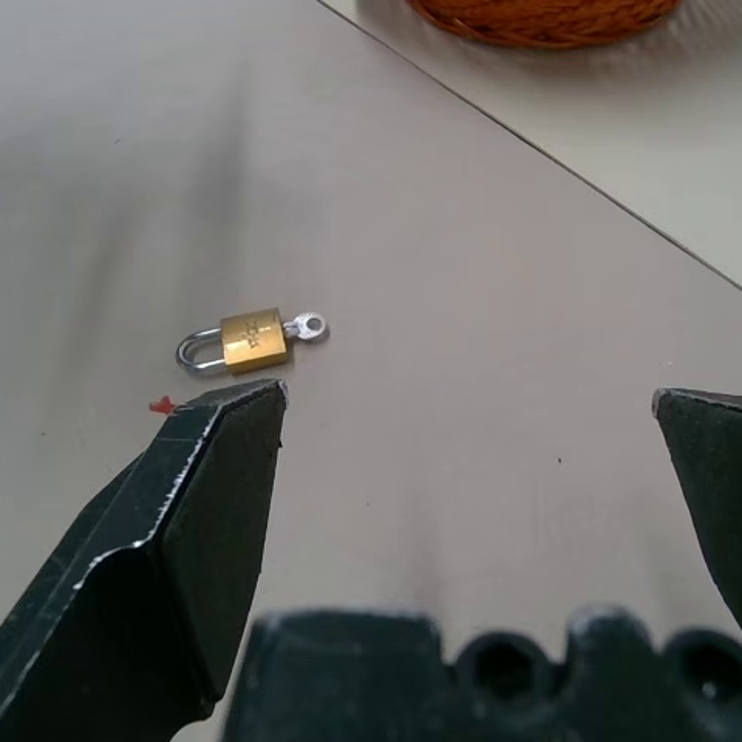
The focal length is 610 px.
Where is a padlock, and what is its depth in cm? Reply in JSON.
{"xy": [255, 339], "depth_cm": 23.4}
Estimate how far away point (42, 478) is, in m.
0.207
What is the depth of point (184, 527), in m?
0.062
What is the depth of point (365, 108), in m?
0.343
